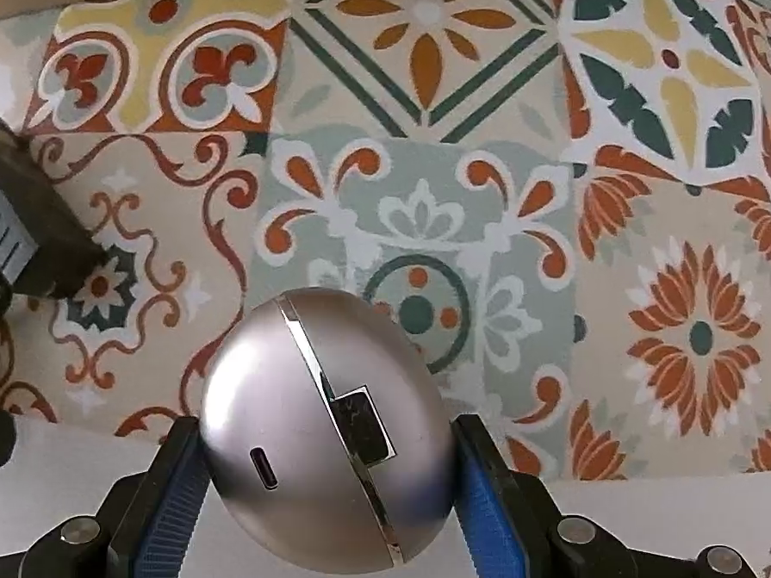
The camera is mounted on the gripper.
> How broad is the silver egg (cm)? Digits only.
5.1
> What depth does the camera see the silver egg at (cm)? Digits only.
9.7
